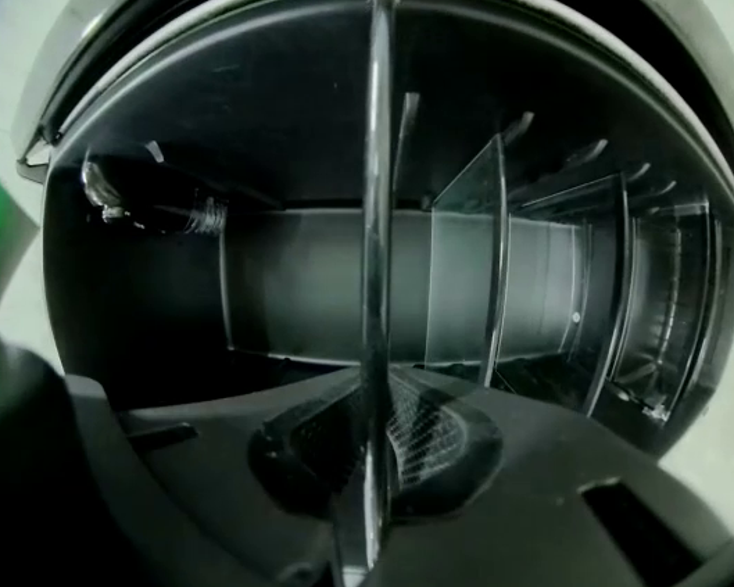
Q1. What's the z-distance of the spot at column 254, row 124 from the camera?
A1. About 11.2 centimeters

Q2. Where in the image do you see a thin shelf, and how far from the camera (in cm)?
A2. column 376, row 194, 7.4 centimeters

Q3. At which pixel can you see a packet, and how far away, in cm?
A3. Not visible

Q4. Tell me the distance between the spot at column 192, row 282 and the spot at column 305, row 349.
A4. About 23.9 centimeters

